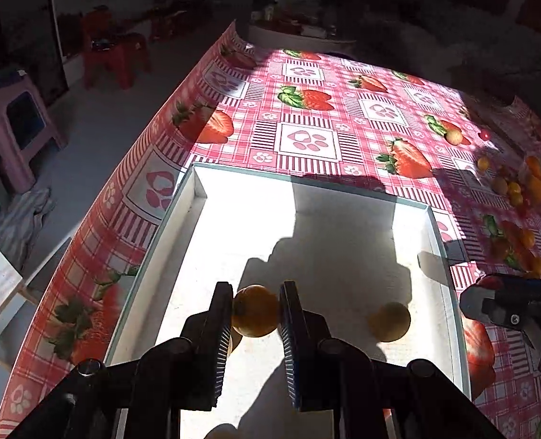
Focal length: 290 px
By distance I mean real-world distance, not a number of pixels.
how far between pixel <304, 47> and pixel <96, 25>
54.9 inches
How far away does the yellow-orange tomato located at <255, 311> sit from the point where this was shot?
4.8 inches
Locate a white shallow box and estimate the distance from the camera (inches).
<200, 194>, 9.8 inches
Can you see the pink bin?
No
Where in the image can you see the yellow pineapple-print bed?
Not in this picture
